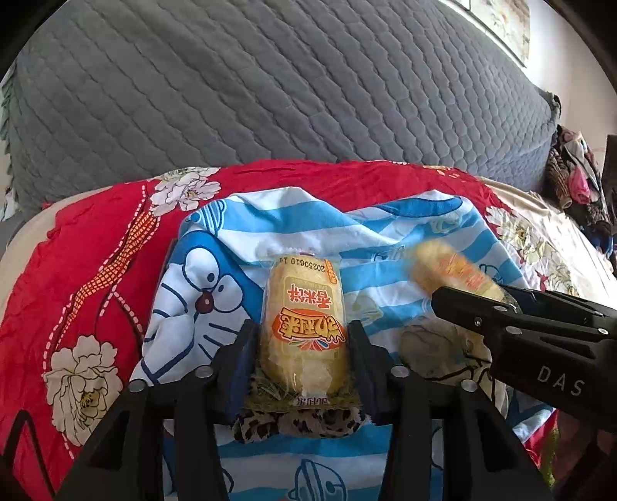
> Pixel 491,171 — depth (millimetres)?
582
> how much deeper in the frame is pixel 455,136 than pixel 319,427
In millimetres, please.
395
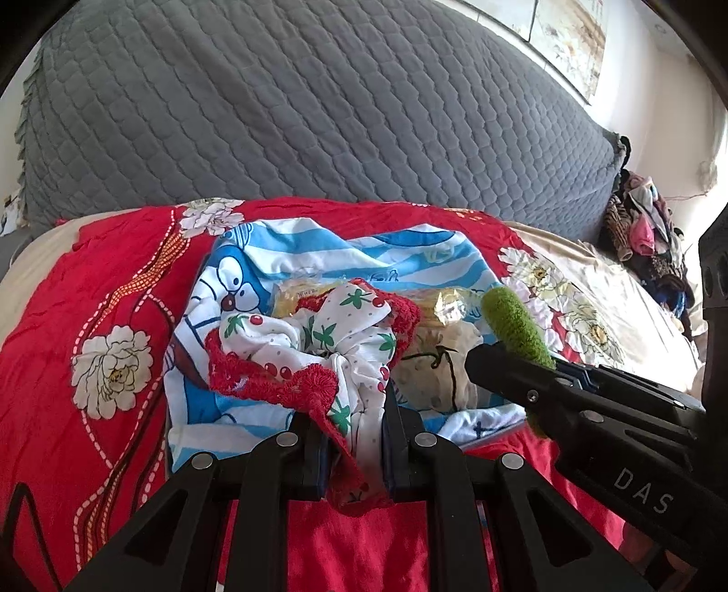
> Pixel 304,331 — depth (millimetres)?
125
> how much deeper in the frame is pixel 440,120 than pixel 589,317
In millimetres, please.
169
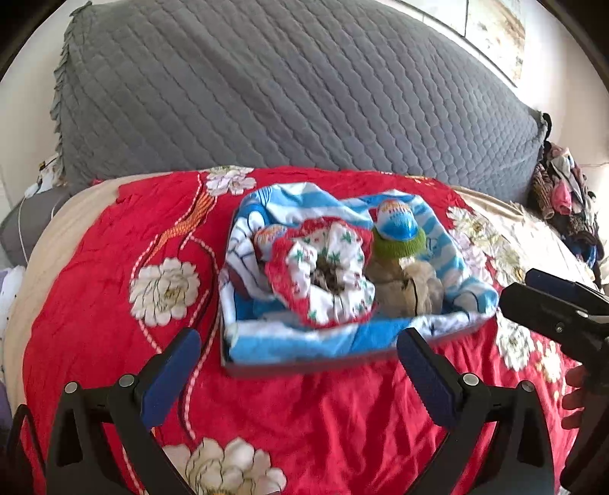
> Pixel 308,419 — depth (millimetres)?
169
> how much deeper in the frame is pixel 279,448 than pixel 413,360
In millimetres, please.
59
